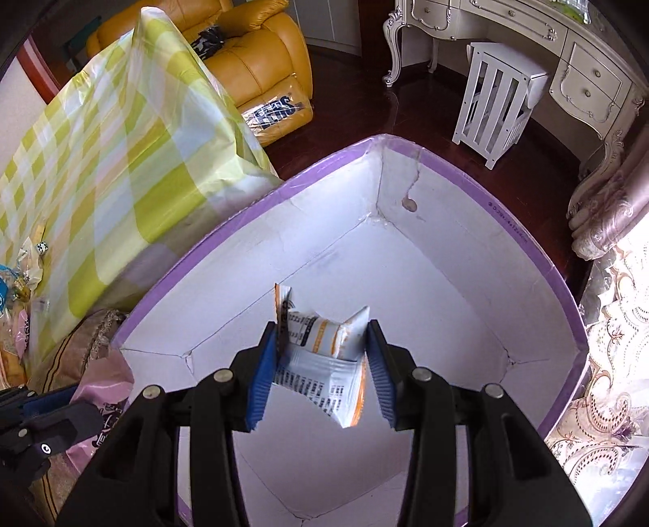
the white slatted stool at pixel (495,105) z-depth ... 59.6 cm
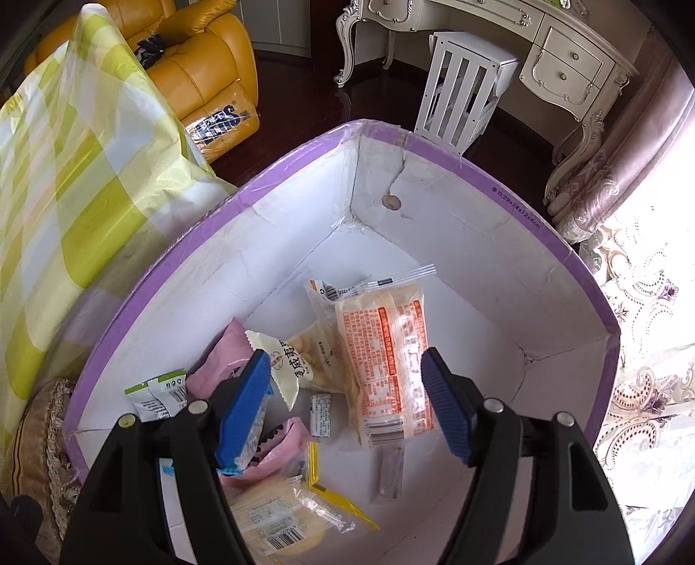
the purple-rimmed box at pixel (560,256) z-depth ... 13.4 cm
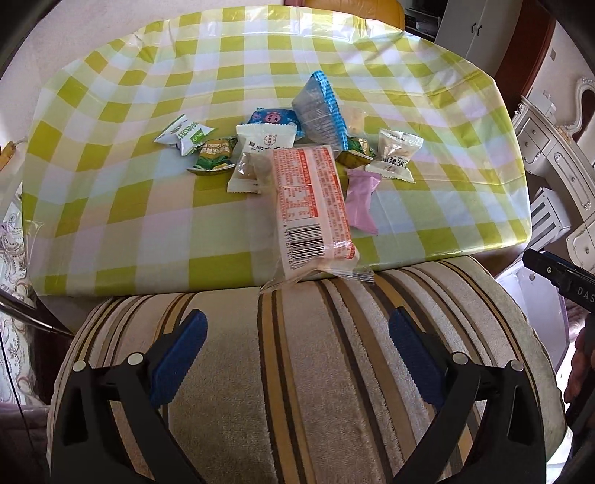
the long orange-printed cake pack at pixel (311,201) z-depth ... 15.5 cm
